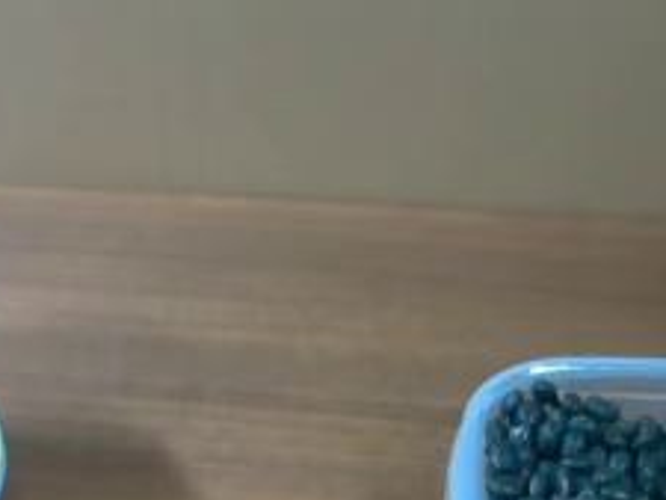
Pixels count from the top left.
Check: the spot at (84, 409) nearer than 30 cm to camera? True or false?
False
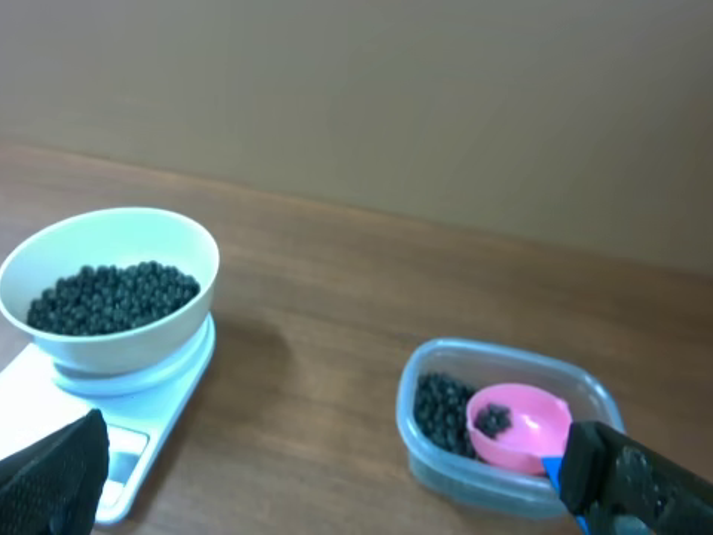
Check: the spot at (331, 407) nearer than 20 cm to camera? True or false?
False
